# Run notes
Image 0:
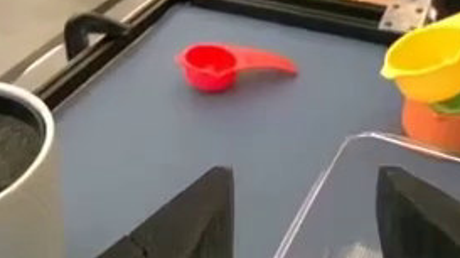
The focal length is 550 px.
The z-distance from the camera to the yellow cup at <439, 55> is 44.7 cm.
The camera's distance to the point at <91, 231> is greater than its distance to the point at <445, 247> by 36.3 cm.
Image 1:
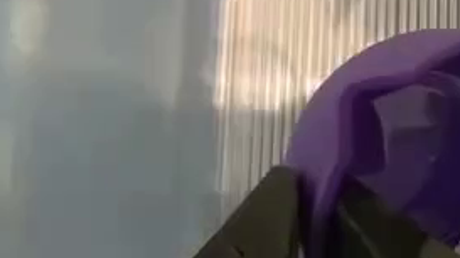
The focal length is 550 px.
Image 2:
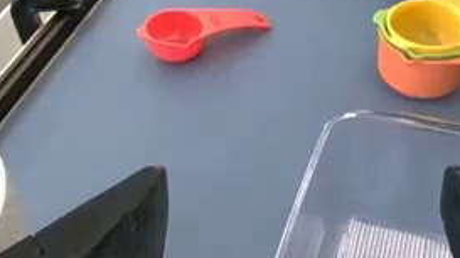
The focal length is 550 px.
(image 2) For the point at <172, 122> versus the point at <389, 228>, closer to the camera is the point at <389, 228>.
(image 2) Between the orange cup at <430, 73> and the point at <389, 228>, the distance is 14.1 cm.
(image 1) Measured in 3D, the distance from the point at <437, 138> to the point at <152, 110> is 8.7 cm.
